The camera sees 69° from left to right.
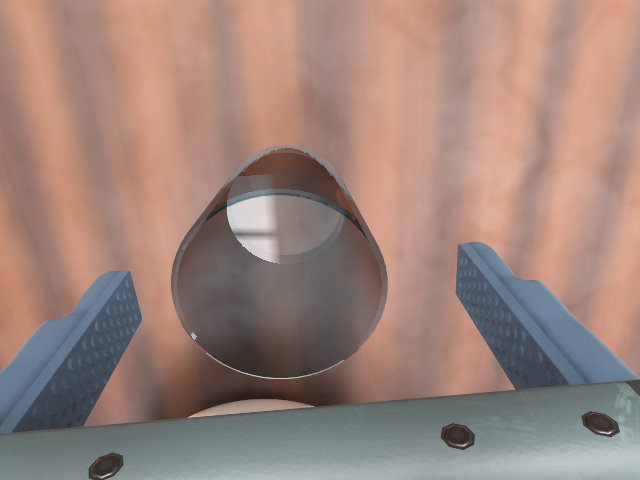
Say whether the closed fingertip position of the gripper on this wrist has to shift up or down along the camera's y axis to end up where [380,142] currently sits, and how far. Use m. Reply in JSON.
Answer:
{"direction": "up", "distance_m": 0.062}

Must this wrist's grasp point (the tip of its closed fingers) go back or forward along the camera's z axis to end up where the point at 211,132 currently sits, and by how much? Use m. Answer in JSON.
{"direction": "forward", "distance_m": 0.060}

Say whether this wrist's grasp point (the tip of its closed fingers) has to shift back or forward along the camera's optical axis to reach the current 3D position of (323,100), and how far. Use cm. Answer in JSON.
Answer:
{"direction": "forward", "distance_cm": 5.7}

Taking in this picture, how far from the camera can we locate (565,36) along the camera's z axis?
213mm

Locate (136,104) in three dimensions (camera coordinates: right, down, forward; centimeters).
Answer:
(-8.5, -6.3, 21.7)

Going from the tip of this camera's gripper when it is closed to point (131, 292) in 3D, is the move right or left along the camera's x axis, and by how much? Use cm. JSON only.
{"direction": "left", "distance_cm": 5.5}

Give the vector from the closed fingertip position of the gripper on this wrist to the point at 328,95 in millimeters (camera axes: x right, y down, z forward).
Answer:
(12, -82, 56)

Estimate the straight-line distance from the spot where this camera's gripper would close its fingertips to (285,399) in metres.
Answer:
0.152

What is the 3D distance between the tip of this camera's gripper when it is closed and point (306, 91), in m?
0.100

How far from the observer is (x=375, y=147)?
0.230 m

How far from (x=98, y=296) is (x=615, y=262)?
0.260m

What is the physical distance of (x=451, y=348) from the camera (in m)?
0.279

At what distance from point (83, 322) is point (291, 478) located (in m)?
0.090

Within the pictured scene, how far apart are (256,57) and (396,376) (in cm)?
19.6

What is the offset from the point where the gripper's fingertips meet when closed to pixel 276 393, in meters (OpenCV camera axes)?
(-0.019, 0.079, 0.124)

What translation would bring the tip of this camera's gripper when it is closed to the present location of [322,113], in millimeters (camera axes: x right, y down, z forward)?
(9, -75, 59)

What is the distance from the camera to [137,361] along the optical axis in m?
0.273

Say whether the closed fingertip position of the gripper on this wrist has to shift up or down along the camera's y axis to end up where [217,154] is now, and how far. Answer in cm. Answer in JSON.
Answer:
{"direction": "up", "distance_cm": 5.6}

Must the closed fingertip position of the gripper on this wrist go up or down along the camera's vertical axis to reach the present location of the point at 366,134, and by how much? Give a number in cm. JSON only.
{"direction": "up", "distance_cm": 6.6}

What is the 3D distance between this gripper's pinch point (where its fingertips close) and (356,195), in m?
0.088
